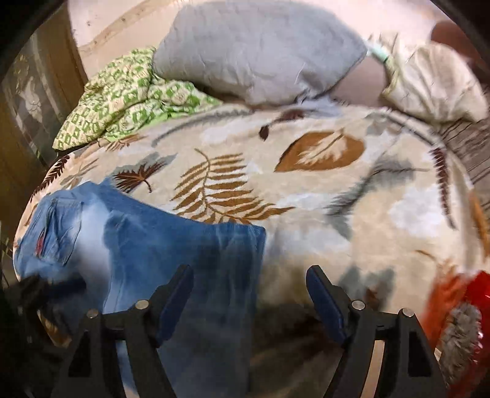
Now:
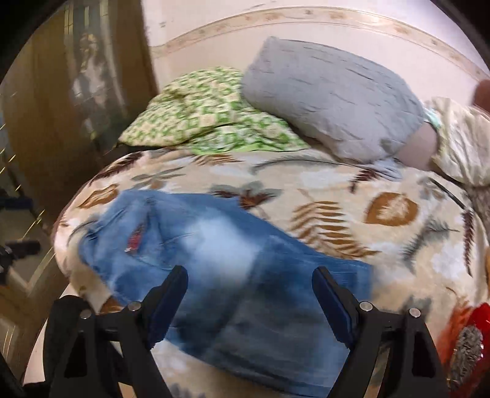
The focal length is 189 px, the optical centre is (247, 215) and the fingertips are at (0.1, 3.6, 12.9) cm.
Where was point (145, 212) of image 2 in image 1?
[49, 214]
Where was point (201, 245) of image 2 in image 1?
[79, 235]
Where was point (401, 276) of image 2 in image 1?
[322, 241]
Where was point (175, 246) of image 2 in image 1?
[65, 241]
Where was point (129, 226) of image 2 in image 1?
[39, 230]
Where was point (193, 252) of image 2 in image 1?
[75, 242]
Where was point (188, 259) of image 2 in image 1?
[72, 250]
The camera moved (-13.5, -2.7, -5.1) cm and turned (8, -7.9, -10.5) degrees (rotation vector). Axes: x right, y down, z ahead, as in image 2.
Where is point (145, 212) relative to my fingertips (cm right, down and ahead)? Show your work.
In image 1: (49, 214)
Lens distortion: too large to triangulate
Depth by eye ≈ 27.9 cm
Right of the camera ≈ -17.0 cm
Down from the camera ≈ -0.5 cm
Offset = (right, down, depth) − fingertips = (-17.0, -0.5, 27.9) − (0.1, 3.6, 12.9) = (-17.1, -4.1, 15.0) cm
Between the fingers? no
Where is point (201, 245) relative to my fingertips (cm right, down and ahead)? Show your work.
In image 1: (79, 235)
Lens distortion: too large to triangulate
Depth by eye ≈ 25.3 cm
Right of the camera ≈ -6.5 cm
Down from the camera ≈ 4.2 cm
Offset = (right, down, depth) − fingertips = (-6.5, 4.2, 25.3) − (0.1, 3.6, 12.9) = (-6.6, 0.6, 12.4) cm
Between the fingers? no
